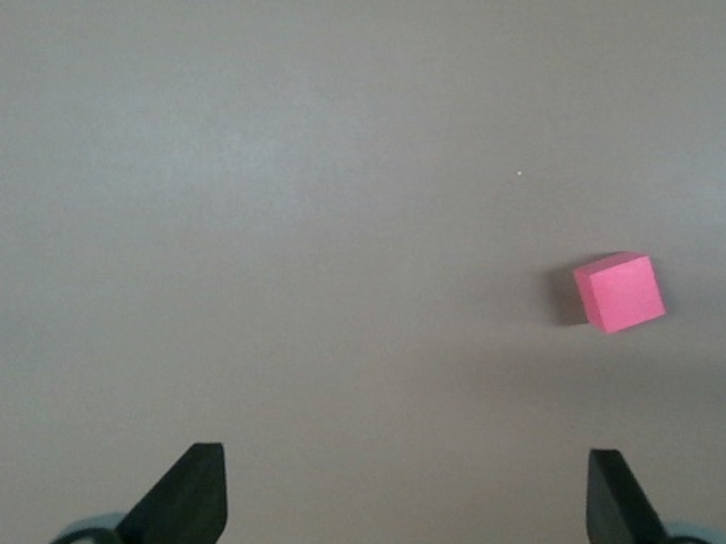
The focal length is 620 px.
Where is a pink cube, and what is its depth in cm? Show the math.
Position in the image: (620, 291)
Edge pixels: (609, 256), (630, 326)
Size in the image = √((630 − 609)² + (326 − 256)²) = 73 px
Actual size ≈ 7.1 cm
Depth = focal length × actual size ÷ size in the image = 620 × 7.1 ÷ 73 = 60.3 cm
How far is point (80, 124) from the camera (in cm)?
60.9
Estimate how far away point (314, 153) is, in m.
0.619
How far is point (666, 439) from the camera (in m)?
0.650
